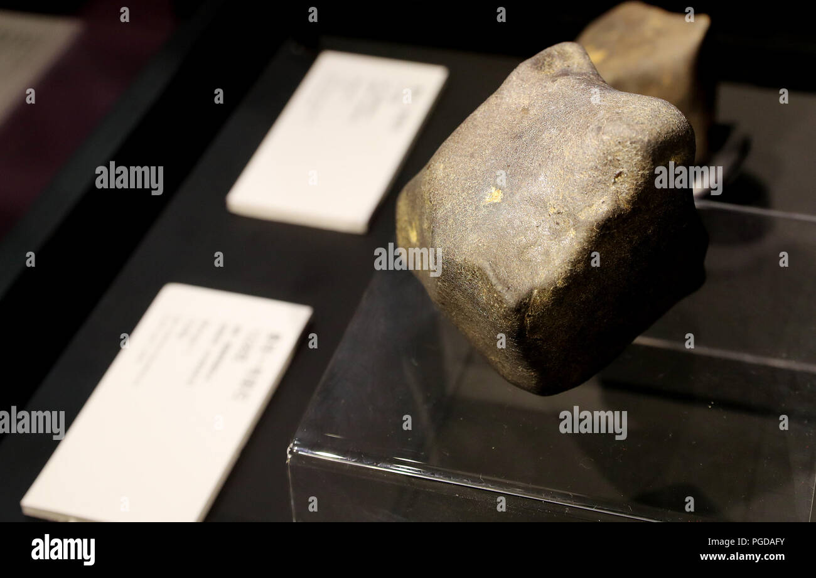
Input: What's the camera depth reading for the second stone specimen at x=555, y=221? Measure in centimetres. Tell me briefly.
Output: Somewhere near 47.3 centimeters.
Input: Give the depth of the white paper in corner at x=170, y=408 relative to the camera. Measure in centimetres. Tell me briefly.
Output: 59.5 centimeters from the camera.
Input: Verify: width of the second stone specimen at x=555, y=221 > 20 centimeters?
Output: No.
